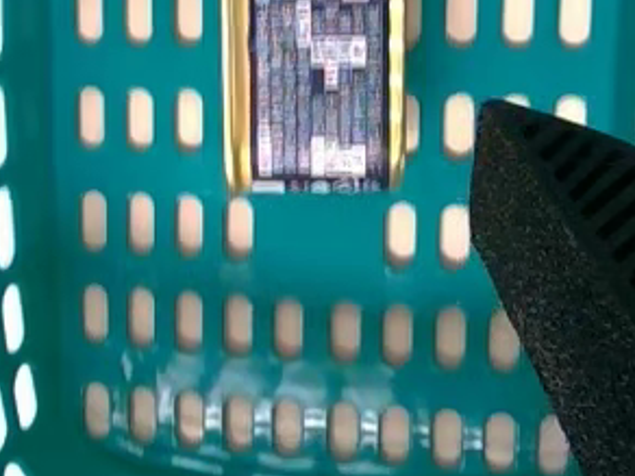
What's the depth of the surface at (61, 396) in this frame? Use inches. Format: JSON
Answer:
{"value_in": 12.7}
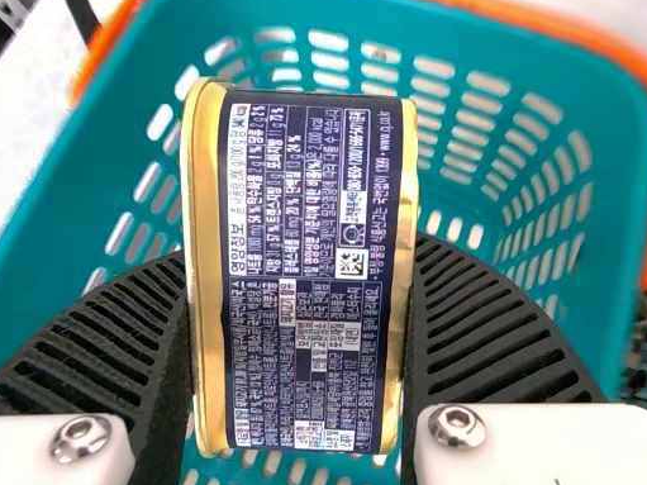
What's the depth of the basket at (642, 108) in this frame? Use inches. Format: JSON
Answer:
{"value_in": 8.5}
